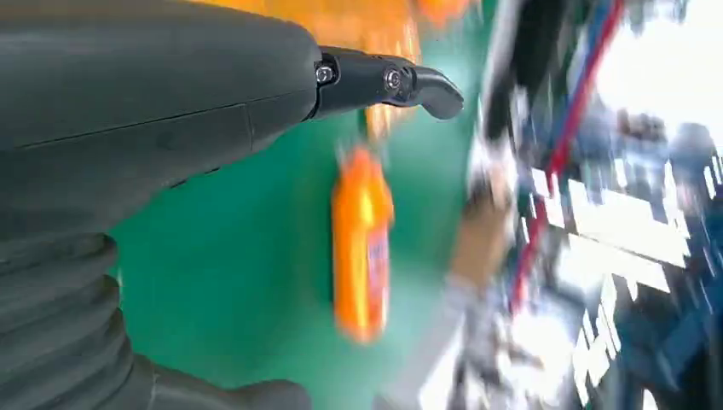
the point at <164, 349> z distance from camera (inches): 12
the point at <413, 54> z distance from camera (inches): 18
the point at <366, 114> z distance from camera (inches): 17
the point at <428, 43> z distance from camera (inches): 20
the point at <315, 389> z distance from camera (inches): 23
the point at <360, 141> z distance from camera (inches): 18
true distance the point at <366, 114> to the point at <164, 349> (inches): 13
